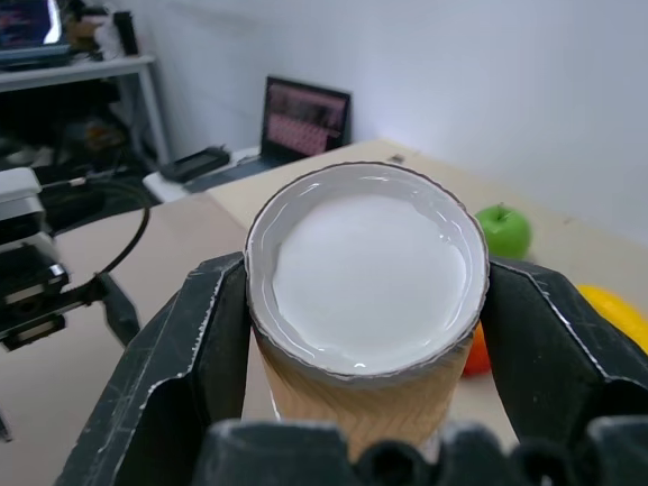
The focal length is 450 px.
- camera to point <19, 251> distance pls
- 263mm
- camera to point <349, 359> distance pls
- 85mm
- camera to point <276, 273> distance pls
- 98mm
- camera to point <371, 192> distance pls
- 105mm
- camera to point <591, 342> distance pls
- 62mm
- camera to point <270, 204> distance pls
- 103mm
